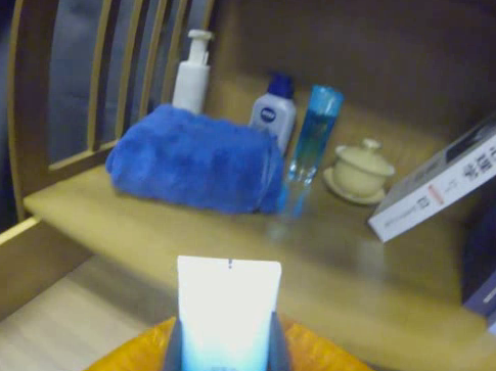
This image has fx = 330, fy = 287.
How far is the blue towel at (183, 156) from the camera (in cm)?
31.3
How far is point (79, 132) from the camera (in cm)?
61.9
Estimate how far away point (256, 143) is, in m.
0.328
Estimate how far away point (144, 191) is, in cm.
30.4
